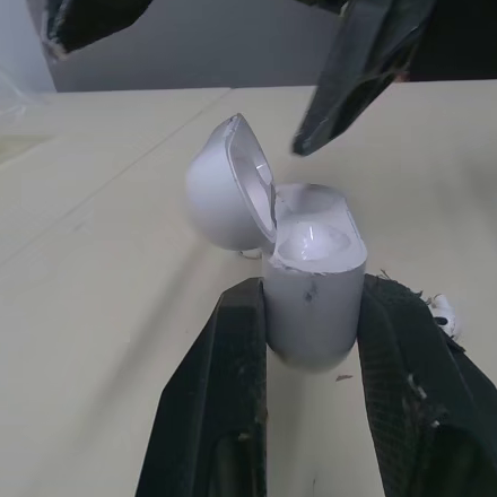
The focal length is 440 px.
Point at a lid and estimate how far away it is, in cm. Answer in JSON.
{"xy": [230, 189], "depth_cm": 8.2}
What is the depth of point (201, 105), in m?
0.539
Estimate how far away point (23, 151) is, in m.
0.446
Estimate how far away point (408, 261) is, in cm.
23.2
